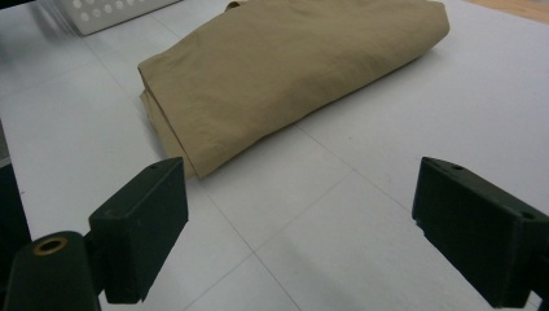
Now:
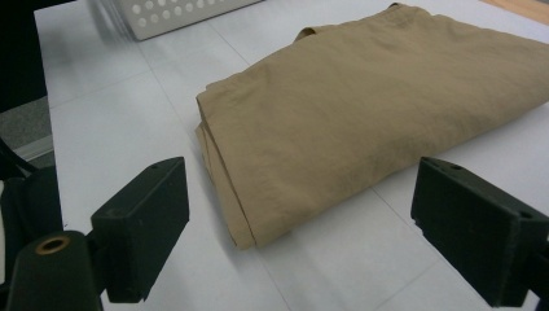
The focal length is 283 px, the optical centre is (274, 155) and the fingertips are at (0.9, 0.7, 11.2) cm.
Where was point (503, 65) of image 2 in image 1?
[393, 18]
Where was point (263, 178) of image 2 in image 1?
[197, 117]
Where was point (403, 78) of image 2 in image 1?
[311, 31]
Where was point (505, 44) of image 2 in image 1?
[398, 4]
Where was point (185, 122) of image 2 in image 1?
[133, 97]
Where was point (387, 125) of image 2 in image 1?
[297, 65]
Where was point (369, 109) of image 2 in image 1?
[282, 55]
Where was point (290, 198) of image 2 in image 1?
[221, 130]
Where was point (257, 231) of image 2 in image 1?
[194, 160]
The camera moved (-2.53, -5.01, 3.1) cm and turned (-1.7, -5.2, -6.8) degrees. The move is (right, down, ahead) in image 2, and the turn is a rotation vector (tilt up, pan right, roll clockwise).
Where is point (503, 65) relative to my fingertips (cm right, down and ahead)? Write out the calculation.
Same point in image 1: (393, 18)
Lens distortion: small
With the camera's turn undone = (393, 18) rotated by (1.7, 5.2, 6.8) degrees = (444, 18)
Parallax in x = 444 - 503 = -59 px
Pixels from centre = 444 - 274 = 170 px
Depth = (focal length * move right - pixels from centre * move ahead) / parallax = (283 * (-2.53) - 170 * 3.1) / (-59) = (-715.99 - 527) / (-59) = -1242.99 / (-59) = 21.1 cm
Right of the camera ~ 17.3 cm
Down from the camera ~ -6.7 cm
Offset = (right, down, depth) - fingertips = (17.3, -6.7, 21.1) - (0.9, 0.7, 11.2) = (16.4, -7.4, 9.9) cm
Is that point where the fingertips would close? no
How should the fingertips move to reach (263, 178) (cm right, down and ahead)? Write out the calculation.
Same point in image 1: (197, 117)
Lens distortion: small
With the camera's turn undone = (197, 117) rotated by (1.7, 5.2, 6.8) degrees = (229, 102)
Parallax in y = 102 - 178 = -76 px
Pixels from centre = 102 - 155 = -53 px
Depth = (focal length * move down - pixels from centre * move ahead) / parallax = (283 * (-5.01) - (-53) * 3.1) / (-76) = (-1417.83 - (-164.3)) / (-76) = -1253.53 / (-76) = 16.5 cm
Right of the camera = (x - centre x) * depth / focal length = (263 - 274) * 16.5 / 283 = -0.6 cm
Down from the camera = (y - centre y) * depth / focal length = (178 - 155) * 16.5 / 283 = 1.3 cm
Offset = (right, down, depth) - fingertips = (-0.6, 1.3, 16.5) - (0.9, 0.7, 11.2) = (-1.5, 0.6, 5.3) cm
Is that point where the fingertips would close? no
